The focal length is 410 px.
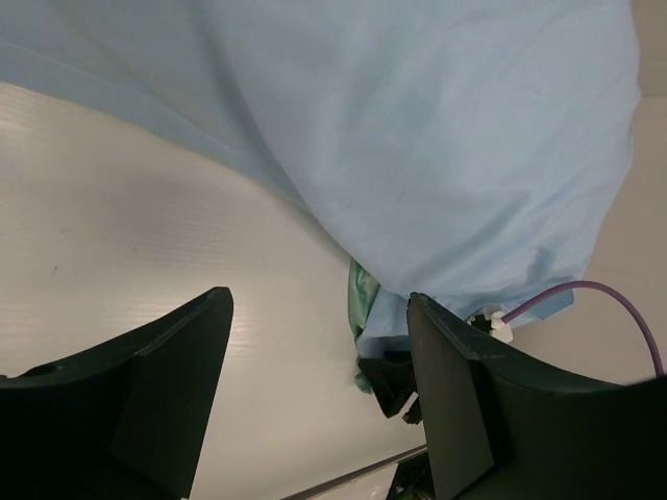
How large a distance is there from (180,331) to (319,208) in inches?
9.68

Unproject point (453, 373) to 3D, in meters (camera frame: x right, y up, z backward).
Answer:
(0.027, -0.027, -0.091)

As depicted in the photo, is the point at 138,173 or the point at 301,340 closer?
the point at 138,173

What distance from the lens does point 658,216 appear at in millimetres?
752

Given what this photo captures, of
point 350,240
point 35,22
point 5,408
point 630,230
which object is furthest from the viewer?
point 630,230

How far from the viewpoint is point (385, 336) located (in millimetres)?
510

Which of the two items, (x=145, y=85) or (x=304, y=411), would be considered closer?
(x=145, y=85)

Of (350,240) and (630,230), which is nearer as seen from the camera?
(350,240)

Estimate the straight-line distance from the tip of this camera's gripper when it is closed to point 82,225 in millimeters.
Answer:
205

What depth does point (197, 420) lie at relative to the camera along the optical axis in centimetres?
11.5

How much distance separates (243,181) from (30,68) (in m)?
0.154

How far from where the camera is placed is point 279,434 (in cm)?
46.0

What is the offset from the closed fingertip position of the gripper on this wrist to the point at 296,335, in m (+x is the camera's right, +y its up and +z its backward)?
(-0.033, -0.070, -0.283)

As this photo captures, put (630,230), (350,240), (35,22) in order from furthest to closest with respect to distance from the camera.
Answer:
(630,230)
(350,240)
(35,22)

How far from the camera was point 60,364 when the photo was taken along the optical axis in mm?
81

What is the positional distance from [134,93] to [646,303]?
88.4 centimetres

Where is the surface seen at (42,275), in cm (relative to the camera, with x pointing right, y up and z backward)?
(-19.0, -1.4, -26.4)

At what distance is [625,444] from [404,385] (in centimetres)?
42.8

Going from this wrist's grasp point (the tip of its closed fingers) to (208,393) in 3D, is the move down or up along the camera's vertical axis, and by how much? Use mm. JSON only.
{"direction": "down", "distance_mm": 26}

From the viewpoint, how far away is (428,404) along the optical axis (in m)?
0.117

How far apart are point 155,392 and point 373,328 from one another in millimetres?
422

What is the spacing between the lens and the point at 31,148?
242 mm

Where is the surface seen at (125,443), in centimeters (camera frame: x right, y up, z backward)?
(-3.9, -3.5, -7.6)

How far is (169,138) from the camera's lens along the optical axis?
291 mm

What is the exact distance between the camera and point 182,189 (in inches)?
12.18

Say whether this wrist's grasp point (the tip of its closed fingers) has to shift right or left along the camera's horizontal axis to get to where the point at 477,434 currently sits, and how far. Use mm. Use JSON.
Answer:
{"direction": "right", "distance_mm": 33}
